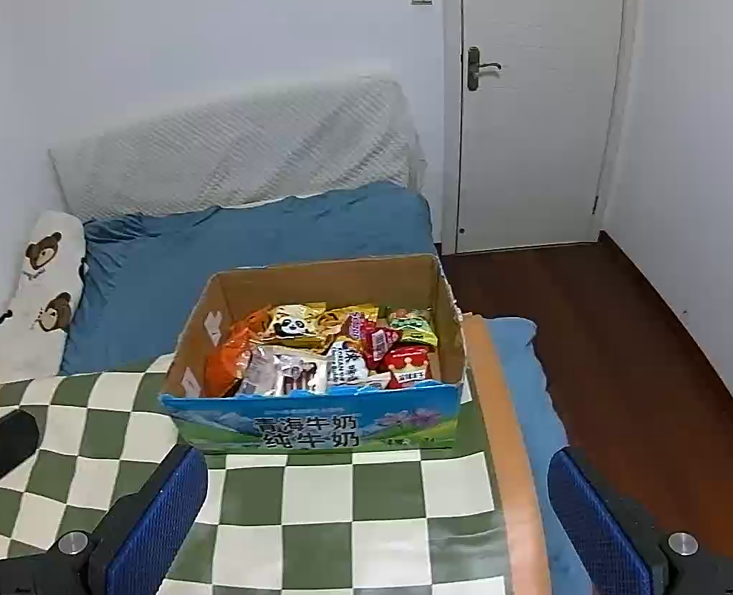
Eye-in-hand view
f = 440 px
Question: Please report the distance between the lens and the white door at <536, 54>. Give it in meters. Roughly is fine.
Answer: 1.6 m

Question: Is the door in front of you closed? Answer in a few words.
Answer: Yes, it's closed.

Question: Give the depth of the surface at <12, 480> relative to the camera. Give it in meters. Roughly is fine.
Answer: 0.5 m

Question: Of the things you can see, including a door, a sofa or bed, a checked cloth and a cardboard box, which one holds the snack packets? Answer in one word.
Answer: Box

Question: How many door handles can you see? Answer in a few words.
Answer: Just one.

